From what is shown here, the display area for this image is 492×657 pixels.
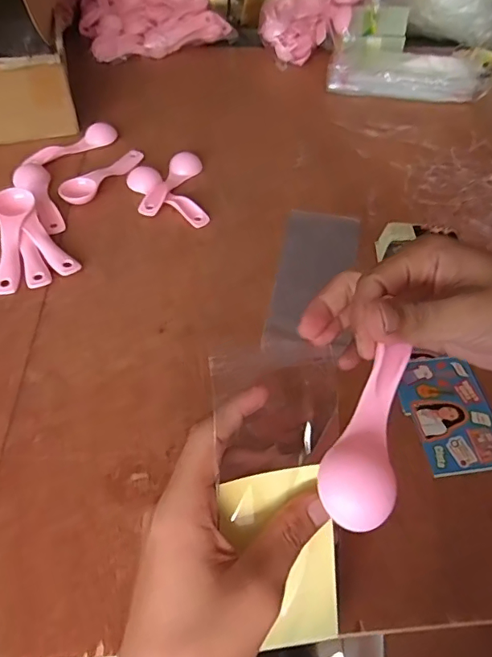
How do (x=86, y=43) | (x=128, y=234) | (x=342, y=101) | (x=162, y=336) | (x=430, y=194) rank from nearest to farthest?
(x=162, y=336) → (x=128, y=234) → (x=430, y=194) → (x=342, y=101) → (x=86, y=43)

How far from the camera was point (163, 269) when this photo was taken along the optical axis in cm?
44.4

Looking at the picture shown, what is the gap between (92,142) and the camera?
58.7 centimetres

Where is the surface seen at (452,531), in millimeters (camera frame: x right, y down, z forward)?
(127, 125, 305)

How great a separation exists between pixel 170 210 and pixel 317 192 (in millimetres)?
161

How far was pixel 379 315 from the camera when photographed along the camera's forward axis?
0.702 feet

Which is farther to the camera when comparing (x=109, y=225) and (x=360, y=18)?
(x=360, y=18)

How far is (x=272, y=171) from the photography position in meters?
0.551

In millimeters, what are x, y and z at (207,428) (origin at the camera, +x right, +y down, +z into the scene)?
(-18, 47, 234)

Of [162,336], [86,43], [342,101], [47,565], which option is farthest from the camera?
[86,43]

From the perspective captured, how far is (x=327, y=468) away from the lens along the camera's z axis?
0.212 meters

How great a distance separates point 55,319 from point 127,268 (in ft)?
0.250

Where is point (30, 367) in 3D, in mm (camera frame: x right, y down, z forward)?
(-162, 29, 380)

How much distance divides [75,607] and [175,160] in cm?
43.4

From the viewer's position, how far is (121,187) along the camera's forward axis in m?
0.522

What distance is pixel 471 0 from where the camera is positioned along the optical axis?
2.397 feet

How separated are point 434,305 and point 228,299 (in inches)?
8.55

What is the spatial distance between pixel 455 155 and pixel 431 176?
2.71 inches

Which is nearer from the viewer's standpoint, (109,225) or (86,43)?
(109,225)

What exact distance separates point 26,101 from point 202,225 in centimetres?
25.8

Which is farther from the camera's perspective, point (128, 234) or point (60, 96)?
point (60, 96)

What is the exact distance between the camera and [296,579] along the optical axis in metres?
0.259

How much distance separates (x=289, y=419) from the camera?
24.7cm
